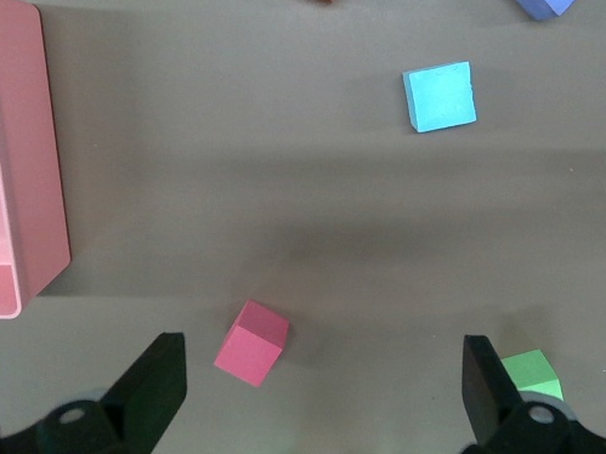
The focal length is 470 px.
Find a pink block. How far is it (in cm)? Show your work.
Pixel: (253, 344)
Opposite edges: (230, 331), (278, 356)
Size in the image = √((278 - 230)² + (356 - 331)²) = 54 px
True size ≈ 6.1 cm
Depth = focal length · true size / size in the image = 470 · 6.1 / 54 = 53.1 cm
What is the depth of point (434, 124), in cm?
47.1
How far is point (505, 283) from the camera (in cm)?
57.6
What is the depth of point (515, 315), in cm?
58.6
